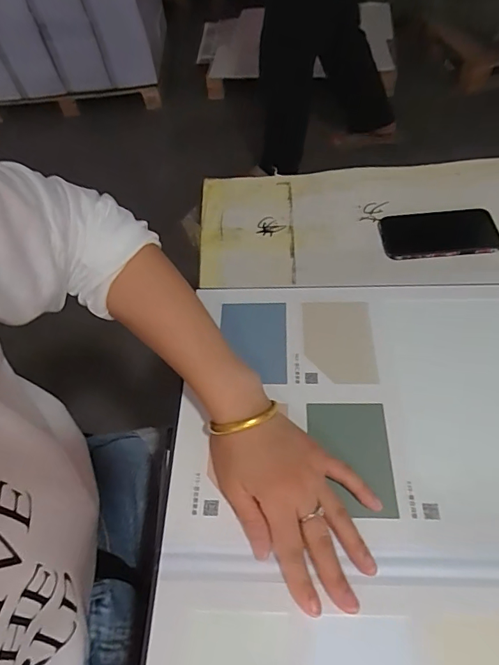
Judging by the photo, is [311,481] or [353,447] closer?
[311,481]

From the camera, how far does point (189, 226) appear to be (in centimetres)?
62.6

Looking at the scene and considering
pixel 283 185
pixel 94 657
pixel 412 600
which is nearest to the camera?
pixel 412 600

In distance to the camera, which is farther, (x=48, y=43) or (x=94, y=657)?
(x=48, y=43)

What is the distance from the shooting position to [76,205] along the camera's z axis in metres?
0.360

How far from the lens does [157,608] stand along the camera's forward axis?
33.7 cm

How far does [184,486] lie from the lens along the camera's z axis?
386mm

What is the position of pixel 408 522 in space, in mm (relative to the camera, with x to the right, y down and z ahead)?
(126, 150, 358)

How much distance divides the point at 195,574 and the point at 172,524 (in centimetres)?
4.2

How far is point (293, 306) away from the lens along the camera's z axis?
1.597ft

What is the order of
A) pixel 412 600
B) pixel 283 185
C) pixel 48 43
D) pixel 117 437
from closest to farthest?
pixel 412 600, pixel 117 437, pixel 283 185, pixel 48 43

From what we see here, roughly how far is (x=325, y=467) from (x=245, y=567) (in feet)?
0.320

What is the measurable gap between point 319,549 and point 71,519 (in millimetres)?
178

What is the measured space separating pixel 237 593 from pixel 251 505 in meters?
0.063

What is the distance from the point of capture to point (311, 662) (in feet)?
1.026

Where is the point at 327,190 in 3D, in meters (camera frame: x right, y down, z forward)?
(0.116, -0.211, 0.668)

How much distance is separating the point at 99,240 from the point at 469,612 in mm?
393

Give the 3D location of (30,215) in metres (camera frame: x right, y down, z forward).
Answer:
(-0.149, -0.080, 0.309)

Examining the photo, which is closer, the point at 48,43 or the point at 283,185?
the point at 283,185

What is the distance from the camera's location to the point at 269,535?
13.46 inches

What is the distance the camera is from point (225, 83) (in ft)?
6.657

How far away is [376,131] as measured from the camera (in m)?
1.740

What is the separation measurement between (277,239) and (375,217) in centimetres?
14.4
